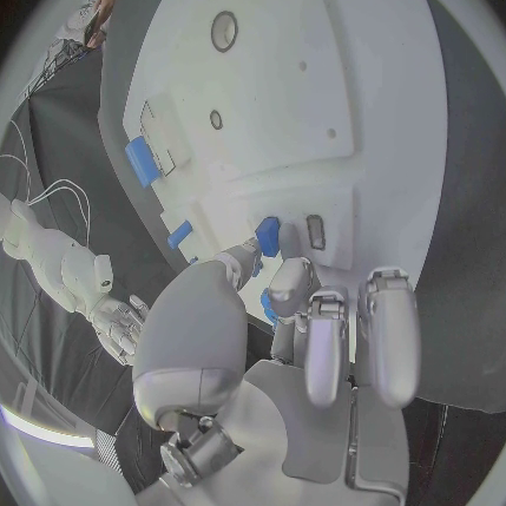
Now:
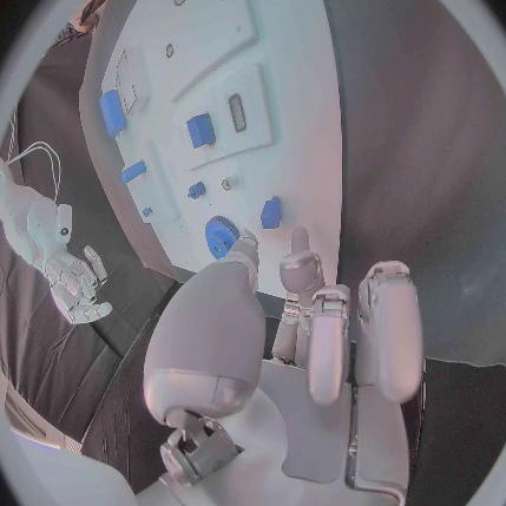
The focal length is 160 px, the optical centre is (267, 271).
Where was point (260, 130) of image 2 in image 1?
[340, 257]
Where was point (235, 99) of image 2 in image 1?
[315, 218]
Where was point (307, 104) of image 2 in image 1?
[394, 246]
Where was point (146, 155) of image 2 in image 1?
[192, 216]
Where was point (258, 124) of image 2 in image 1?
[340, 251]
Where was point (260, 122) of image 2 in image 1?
[342, 250]
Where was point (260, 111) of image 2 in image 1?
[344, 241]
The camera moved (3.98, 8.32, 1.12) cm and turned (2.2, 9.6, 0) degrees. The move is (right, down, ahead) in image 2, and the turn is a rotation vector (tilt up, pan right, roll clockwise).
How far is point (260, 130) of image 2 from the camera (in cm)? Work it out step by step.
Match in image 1: (340, 257)
Lens distortion: too large to triangulate
Depth ≈ 10.6 cm
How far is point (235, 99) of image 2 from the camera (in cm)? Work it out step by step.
Match in image 1: (315, 218)
Lens distortion: too large to triangulate
Depth ≈ 9.7 cm
